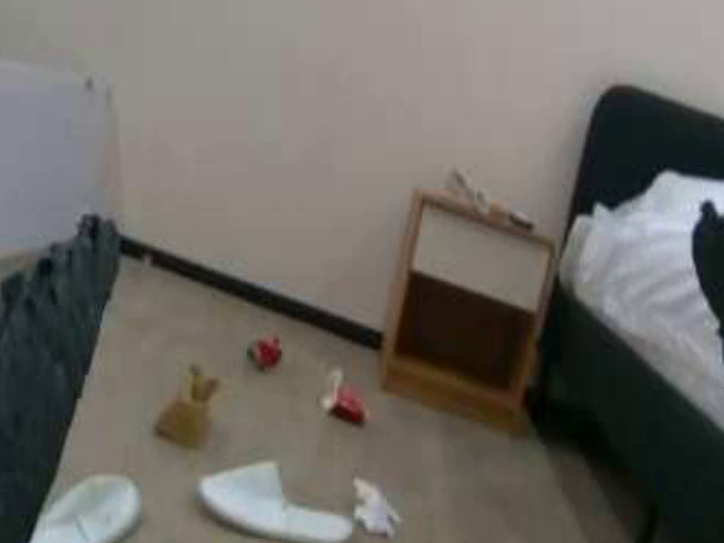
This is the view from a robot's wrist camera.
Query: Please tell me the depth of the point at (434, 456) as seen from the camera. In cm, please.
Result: 174.4
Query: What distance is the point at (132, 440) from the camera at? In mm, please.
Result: 1335
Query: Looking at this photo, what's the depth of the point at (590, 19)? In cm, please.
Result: 225.8
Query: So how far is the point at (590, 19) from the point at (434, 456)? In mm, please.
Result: 1207
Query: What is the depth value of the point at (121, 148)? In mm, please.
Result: 2413
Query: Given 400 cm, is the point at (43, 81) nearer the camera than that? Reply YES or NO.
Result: YES
